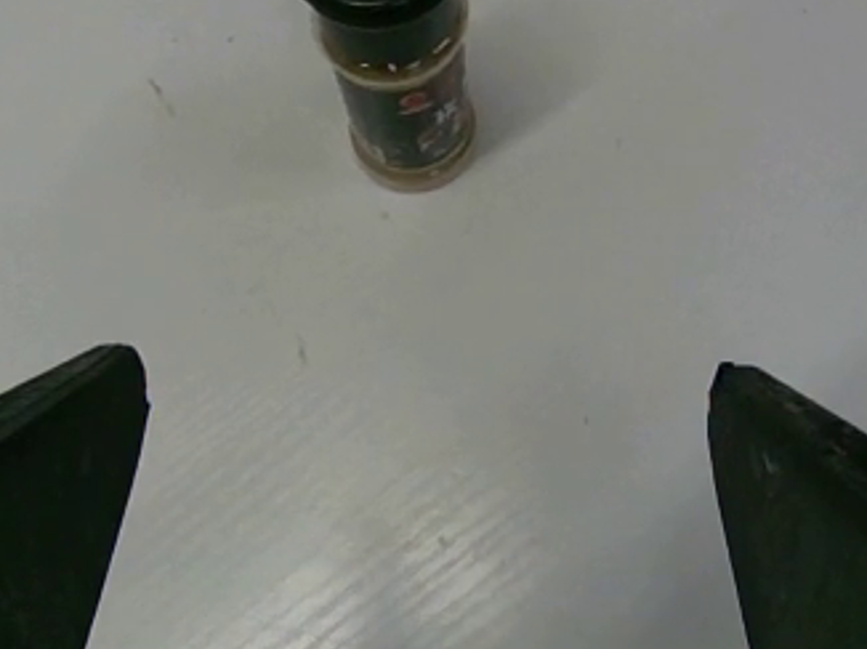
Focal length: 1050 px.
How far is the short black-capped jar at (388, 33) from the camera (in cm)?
25.5
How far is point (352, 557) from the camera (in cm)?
29.4
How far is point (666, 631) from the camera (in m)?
0.28
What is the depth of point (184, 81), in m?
0.34
